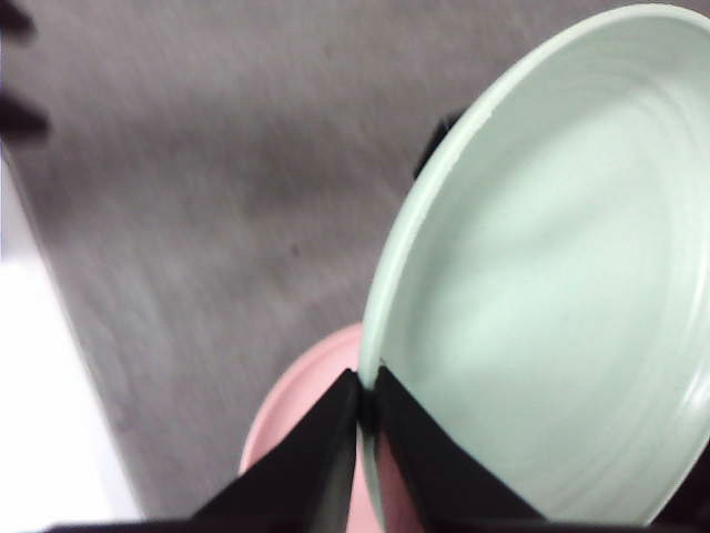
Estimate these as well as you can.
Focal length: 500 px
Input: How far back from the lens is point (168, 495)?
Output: Around 30.6 cm
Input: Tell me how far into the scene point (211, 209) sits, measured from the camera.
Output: Around 36.7 cm
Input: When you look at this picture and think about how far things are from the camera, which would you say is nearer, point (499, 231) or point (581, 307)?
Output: Point (499, 231)
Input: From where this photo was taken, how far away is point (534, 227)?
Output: Around 15.9 cm
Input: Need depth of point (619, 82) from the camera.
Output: Around 14.7 cm
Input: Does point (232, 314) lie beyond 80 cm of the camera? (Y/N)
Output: N
